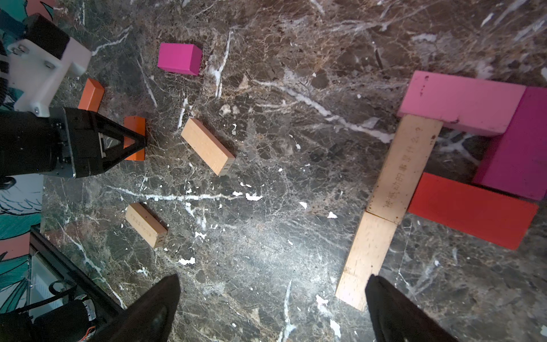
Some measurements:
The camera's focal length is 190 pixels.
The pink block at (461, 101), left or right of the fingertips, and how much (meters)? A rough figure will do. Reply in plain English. Lining my fingers up with the pink block at (461, 101) takes a sideways move of 0.13 m to the right.
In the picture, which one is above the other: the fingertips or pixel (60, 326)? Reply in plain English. The fingertips appear above pixel (60, 326) in the picture.
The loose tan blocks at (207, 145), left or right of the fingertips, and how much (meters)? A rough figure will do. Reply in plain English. Lining my fingers up with the loose tan blocks at (207, 145) takes a sideways move of 0.08 m to the left.
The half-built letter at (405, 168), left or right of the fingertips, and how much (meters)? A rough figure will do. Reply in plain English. Lining my fingers up with the half-built letter at (405, 168) takes a sideways move of 0.10 m to the right.
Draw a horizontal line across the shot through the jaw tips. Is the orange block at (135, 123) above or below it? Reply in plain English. The orange block at (135, 123) appears above the jaw tips in the shot.
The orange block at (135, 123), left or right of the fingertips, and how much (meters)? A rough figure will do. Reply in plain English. Lining my fingers up with the orange block at (135, 123) takes a sideways move of 0.20 m to the left.
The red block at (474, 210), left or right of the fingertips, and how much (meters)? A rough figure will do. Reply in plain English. Lining my fingers up with the red block at (474, 210) takes a sideways move of 0.13 m to the right.
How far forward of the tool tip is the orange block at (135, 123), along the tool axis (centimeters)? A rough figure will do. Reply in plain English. The along-axis distance from the fingertips to the orange block at (135, 123) works out to 22 cm.
